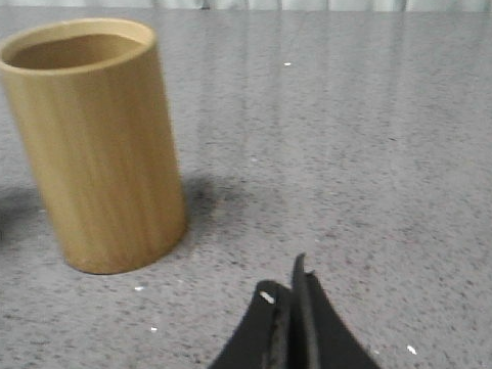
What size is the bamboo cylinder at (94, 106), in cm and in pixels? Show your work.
True span ≈ 15.0 cm
Edges: (64, 22), (150, 261)
Span in pixels = √((150 − 64)² + (261 − 22)²) = 254 px
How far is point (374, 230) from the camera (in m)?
0.326
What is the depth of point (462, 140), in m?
0.415
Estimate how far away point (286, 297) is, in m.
0.101
